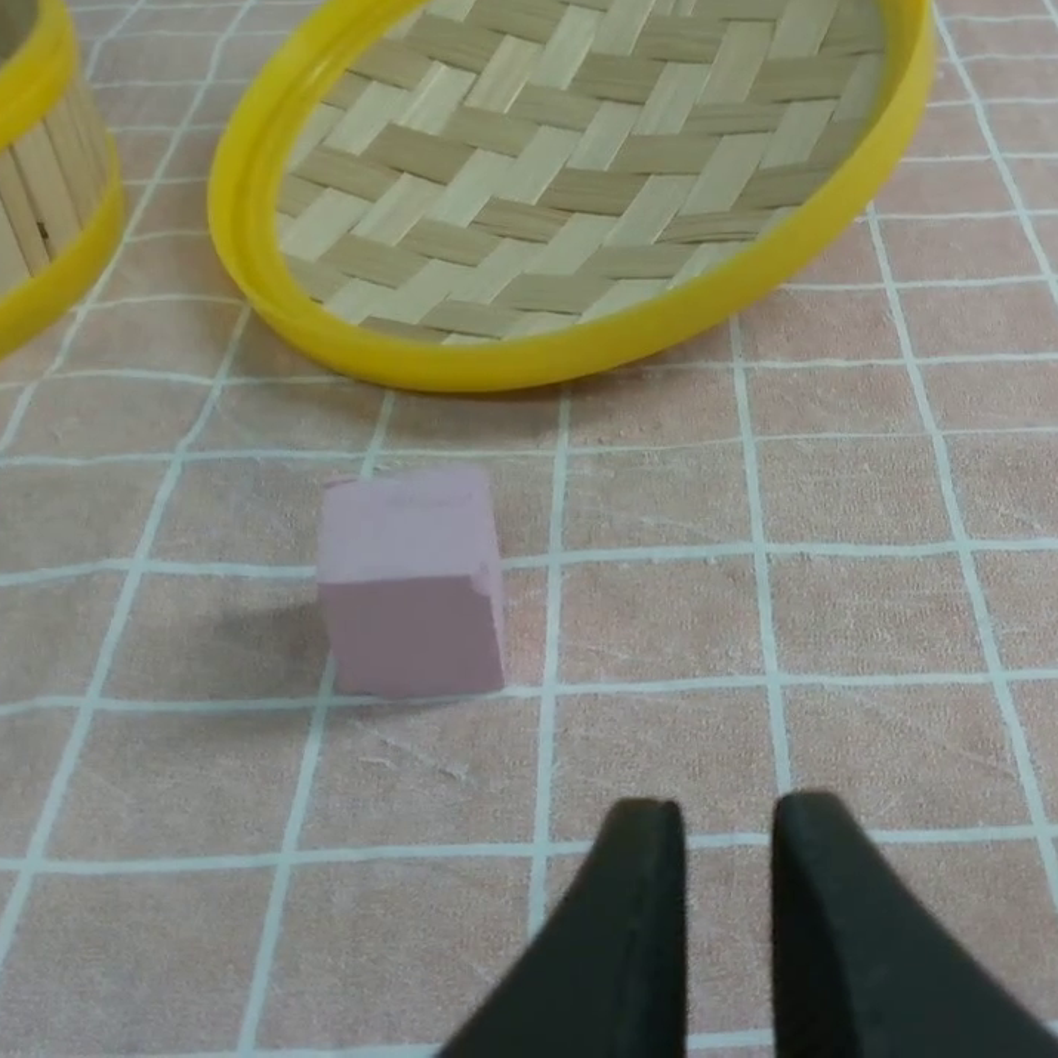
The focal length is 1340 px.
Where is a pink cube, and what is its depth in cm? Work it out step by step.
Location: (407, 523)
Endpoints: (400, 473), (421, 697)
Apparent size = √((421 − 400)² + (697 − 473)²) = 225 px
Real size ≈ 4.8 cm
Distance = focal length × real size / apparent size = 1340 × 4.8 / 225 = 28.6 cm
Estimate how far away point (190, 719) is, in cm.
28.5
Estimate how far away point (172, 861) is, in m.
0.259
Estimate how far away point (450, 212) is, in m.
0.422
